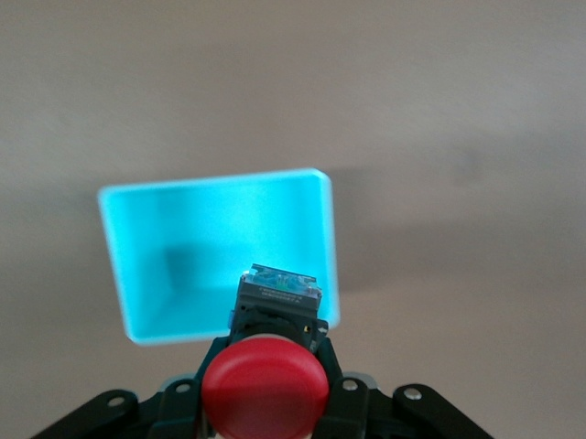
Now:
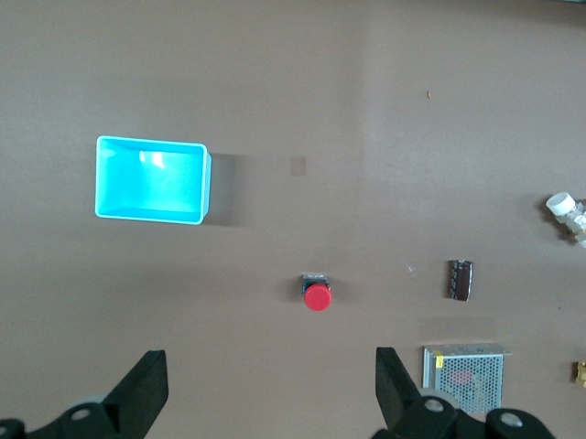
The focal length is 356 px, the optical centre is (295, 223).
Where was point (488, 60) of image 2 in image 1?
out of view
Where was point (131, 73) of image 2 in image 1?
[132, 47]
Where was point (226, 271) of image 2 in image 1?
[359, 363]
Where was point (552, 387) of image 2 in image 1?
out of view
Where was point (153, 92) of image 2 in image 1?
[181, 77]
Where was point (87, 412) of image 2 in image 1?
on the gripper
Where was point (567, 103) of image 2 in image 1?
out of view
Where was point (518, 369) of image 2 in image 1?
out of view
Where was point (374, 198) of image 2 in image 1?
out of view
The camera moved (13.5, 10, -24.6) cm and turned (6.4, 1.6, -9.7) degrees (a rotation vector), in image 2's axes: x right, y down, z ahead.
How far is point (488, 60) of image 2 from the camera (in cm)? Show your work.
Same point in image 1: out of view, so can't triangulate
Depth ≈ 54.3 cm
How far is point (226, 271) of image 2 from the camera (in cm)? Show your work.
Same point in image 1: (359, 363)
Lens distortion: small
Without the rotation = (359, 363) rotated by (-6.4, -1.6, 9.7) degrees = (323, 419)
Disparity in y = 419 - 271 = 148 px
Pixels from centre = 419 - 223 = 196 px
Depth = (focal length * move down - pixels from centre * move ahead) / disparity = (356 * 10 - 196 * (-24.6)) / 148 = (3560 - (-4821.6)) / 148 = 8381.6 / 148 = 56.6 cm
